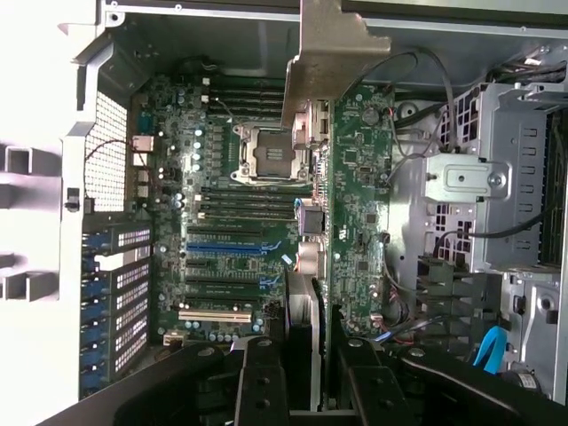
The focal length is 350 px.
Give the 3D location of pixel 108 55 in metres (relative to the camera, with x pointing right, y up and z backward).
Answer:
(-0.144, 0.134, -0.286)

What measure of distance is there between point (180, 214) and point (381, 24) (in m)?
0.290

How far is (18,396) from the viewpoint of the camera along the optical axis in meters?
0.443

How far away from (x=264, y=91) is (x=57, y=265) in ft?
1.111

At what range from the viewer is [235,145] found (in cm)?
42.1

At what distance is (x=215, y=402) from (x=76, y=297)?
229mm

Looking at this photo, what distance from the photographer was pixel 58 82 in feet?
1.425

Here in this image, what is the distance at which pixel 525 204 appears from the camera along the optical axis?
35.3 centimetres

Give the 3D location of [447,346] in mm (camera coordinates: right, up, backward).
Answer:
(170, -133, -358)

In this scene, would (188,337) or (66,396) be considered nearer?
(66,396)

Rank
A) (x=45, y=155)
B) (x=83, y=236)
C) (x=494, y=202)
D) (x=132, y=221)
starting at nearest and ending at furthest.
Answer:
1. (x=83, y=236)
2. (x=494, y=202)
3. (x=132, y=221)
4. (x=45, y=155)

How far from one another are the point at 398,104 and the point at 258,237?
0.242 metres

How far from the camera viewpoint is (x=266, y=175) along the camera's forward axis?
42.1cm

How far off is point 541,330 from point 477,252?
0.289 feet

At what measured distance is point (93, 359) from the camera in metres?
0.305

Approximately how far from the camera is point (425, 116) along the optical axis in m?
0.444

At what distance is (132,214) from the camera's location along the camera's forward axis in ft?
1.293

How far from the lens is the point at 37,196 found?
43.3cm

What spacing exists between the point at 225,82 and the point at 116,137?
0.465ft

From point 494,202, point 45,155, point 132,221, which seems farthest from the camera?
point 45,155

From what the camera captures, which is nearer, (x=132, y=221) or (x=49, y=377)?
(x=132, y=221)

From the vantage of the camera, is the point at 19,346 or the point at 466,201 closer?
the point at 466,201

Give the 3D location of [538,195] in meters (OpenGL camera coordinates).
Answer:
(0.260, 0.022, -0.352)
